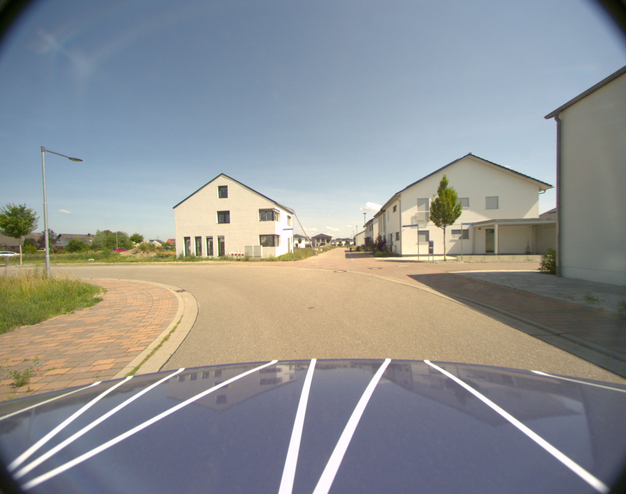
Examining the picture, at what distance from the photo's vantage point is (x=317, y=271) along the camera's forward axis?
13708 mm

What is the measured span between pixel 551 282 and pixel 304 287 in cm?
887

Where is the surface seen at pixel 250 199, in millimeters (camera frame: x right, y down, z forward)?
(-6966, -5436, 23969)

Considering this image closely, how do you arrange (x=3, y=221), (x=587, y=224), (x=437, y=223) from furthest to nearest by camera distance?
(x=3, y=221)
(x=437, y=223)
(x=587, y=224)

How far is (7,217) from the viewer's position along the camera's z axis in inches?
752

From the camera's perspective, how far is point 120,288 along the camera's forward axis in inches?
381

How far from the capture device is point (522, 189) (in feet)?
63.8

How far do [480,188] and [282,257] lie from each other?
65.9 ft

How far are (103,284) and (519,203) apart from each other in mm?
30435

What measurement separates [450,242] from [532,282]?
13645mm

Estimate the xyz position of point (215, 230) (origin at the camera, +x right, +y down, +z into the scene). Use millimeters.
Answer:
(-11080, -2116, 24610)

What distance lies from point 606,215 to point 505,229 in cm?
1567

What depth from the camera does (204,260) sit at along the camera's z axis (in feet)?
70.8

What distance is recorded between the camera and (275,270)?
14.6 meters

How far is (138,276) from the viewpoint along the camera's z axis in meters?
13.5

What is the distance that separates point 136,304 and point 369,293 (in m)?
7.53

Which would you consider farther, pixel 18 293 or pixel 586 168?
pixel 586 168

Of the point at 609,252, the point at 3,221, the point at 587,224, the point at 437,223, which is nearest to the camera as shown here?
the point at 609,252

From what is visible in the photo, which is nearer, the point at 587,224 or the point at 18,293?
the point at 18,293

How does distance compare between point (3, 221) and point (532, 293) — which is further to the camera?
point (3, 221)

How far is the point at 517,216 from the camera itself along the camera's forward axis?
64.1 ft

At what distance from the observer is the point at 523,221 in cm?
1669

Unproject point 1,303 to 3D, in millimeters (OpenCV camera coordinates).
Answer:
(-7538, 1298, 5298)
